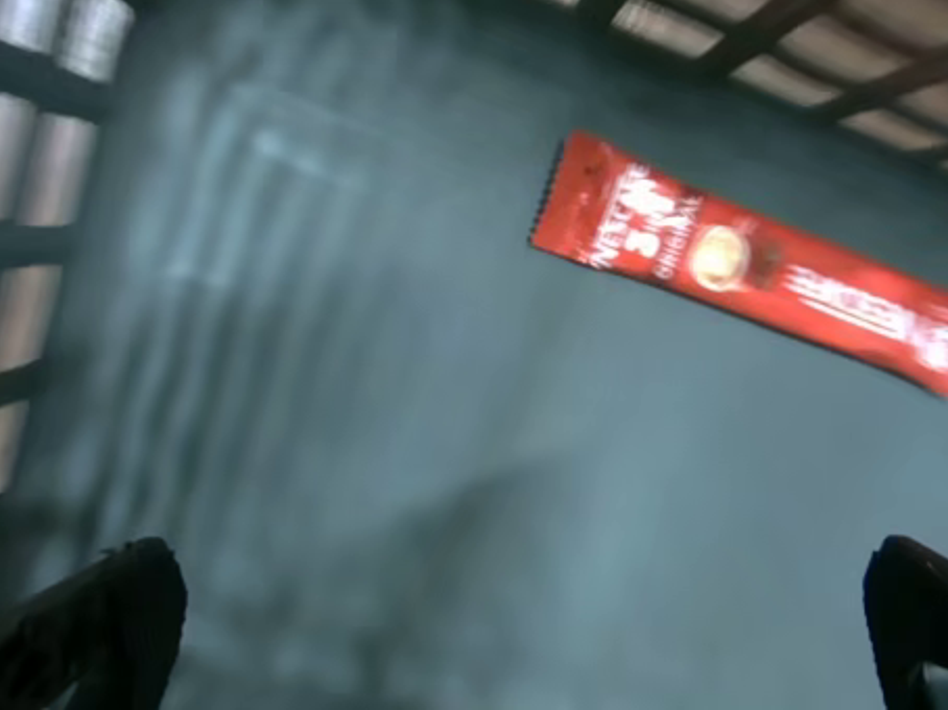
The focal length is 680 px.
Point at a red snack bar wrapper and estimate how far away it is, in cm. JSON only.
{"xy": [629, 222], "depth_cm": 19.5}
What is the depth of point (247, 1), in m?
0.172
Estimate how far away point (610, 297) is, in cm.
20.2
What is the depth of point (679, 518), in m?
0.217
